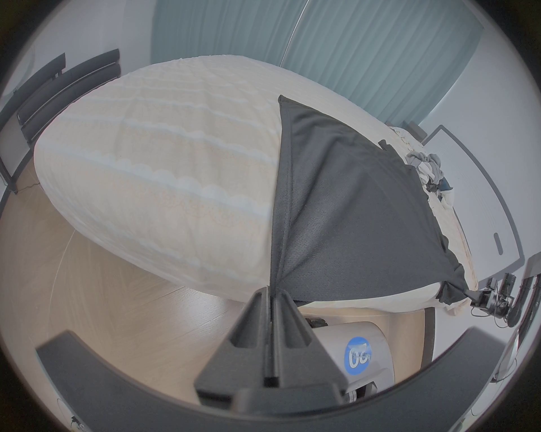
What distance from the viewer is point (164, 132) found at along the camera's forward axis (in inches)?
5.68

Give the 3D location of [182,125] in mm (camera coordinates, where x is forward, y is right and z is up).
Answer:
(159, -117, 122)

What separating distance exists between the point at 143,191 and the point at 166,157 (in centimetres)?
4.6

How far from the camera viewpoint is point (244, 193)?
5.53 inches

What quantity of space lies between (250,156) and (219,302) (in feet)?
1.493

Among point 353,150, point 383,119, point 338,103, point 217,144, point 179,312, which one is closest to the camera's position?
point 217,144

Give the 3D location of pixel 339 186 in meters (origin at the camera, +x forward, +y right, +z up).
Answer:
(0.188, 0.095, 0.042)

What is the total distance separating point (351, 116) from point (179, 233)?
30.10 inches

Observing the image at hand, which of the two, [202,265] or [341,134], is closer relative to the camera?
[202,265]

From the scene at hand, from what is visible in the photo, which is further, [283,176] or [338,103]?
[338,103]

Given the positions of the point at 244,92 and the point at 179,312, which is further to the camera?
the point at 179,312

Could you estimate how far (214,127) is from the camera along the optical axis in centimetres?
17.5

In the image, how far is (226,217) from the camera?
125mm

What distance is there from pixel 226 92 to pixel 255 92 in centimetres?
8.1

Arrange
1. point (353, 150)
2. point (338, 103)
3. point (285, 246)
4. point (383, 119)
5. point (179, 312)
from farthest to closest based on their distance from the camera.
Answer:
point (383, 119) → point (338, 103) → point (179, 312) → point (353, 150) → point (285, 246)

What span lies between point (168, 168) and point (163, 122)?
9.8 centimetres

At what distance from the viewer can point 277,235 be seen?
0.130 metres

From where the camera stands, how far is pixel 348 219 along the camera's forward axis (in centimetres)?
16.7

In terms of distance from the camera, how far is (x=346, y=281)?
135mm

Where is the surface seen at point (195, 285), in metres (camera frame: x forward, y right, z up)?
(0.214, -0.124, -0.116)

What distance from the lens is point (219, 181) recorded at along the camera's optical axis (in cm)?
13.7

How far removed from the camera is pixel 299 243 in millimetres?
137

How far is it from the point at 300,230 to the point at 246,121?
7.43 inches
